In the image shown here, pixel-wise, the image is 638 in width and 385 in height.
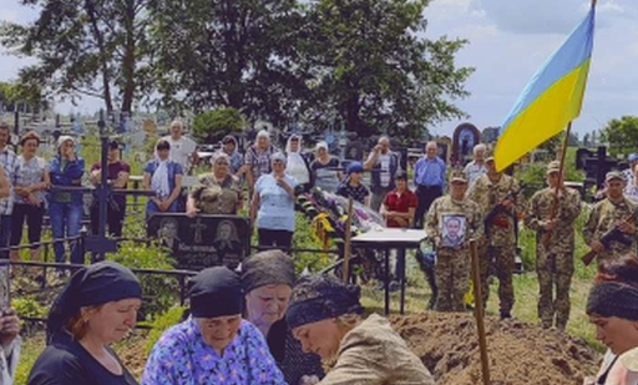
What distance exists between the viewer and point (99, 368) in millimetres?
4085

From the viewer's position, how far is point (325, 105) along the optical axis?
41.1 meters

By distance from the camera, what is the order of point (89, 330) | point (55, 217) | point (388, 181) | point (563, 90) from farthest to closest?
point (388, 181), point (55, 217), point (563, 90), point (89, 330)

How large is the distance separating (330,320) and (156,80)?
38.8 m

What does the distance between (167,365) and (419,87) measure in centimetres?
3669

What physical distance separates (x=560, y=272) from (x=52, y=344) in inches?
304

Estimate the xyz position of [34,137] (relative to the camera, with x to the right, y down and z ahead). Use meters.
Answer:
(-3.33, -0.66, 12.59)

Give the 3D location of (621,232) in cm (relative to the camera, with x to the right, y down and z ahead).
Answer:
(330, 44, 1081)

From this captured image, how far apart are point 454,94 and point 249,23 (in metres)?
8.83

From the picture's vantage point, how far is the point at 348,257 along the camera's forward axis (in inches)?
360

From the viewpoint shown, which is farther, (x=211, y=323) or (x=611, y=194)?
(x=611, y=194)

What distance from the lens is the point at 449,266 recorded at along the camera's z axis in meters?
11.4

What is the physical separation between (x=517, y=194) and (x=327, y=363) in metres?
7.83

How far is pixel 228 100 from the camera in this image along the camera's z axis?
42146 mm

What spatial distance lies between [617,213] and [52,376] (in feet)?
26.6

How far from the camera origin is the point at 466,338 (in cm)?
896

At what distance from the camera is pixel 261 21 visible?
41.9 m

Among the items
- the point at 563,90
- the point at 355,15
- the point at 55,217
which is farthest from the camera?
the point at 355,15

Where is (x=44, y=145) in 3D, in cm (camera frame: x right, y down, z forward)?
(-717, -127, 2806)

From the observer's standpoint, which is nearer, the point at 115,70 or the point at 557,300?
the point at 557,300

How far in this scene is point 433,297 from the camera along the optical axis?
40.4ft

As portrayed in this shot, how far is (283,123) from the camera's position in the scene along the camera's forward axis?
4161 centimetres

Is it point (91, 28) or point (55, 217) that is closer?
point (55, 217)
